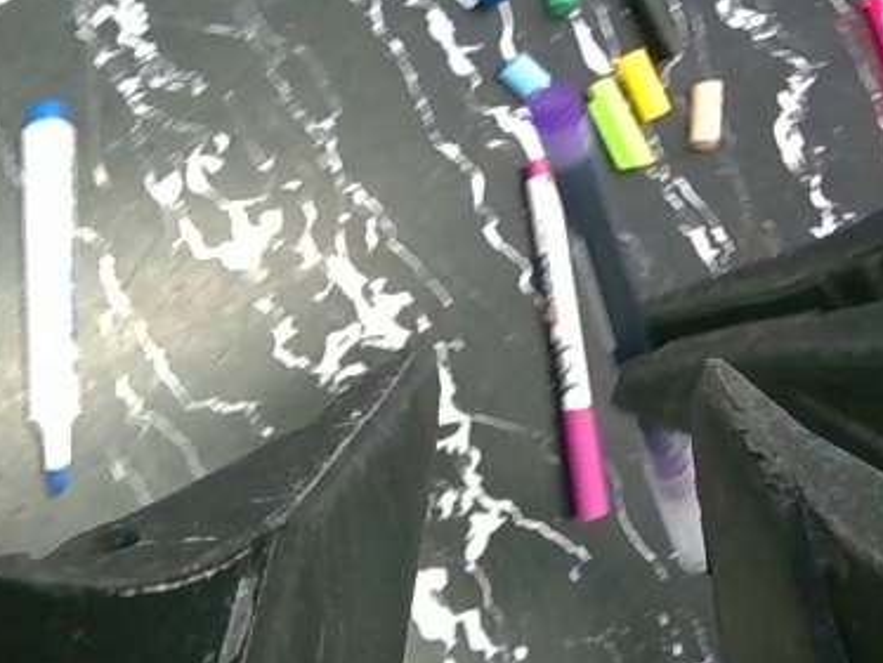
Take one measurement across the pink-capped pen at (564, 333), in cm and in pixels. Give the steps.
Actual span ≈ 14.0 cm
Edges: (536, 158), (594, 517)
Span in the image = √((594 − 536)² + (517 − 158)²) = 364 px
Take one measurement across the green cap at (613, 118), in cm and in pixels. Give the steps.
Actual span ≈ 4.0 cm
Edges: (596, 83), (637, 165)
Span in the image = √((637 − 596)² + (165 − 83)²) = 92 px
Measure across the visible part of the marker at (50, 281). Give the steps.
Actual span ≈ 11.3 cm
Edges: (47, 102), (55, 494)
Span in the image = √((55 − 47)² + (494 − 102)²) = 392 px
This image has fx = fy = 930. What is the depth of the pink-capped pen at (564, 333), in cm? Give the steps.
Depth = focal length × actual span / span in the image = 930 × 14.0 / 364 = 35.8 cm
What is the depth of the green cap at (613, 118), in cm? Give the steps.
Depth = focal length × actual span / span in the image = 930 × 4.0 / 92 = 40.4 cm
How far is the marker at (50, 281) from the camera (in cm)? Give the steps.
Depth = focal length × actual span / span in the image = 930 × 11.3 / 392 = 26.8 cm
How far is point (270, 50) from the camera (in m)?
0.32
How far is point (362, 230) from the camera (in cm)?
32.8
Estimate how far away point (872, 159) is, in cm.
51.3
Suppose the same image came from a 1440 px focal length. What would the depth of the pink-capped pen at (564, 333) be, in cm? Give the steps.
Depth = focal length × actual span / span in the image = 1440 × 14.0 / 364 = 55.4 cm
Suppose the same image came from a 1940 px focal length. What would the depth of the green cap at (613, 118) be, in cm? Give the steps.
Depth = focal length × actual span / span in the image = 1940 × 4.0 / 92 = 84.3 cm
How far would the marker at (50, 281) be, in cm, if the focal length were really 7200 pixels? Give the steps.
Depth = focal length × actual span / span in the image = 7200 × 11.3 / 392 = 207.6 cm
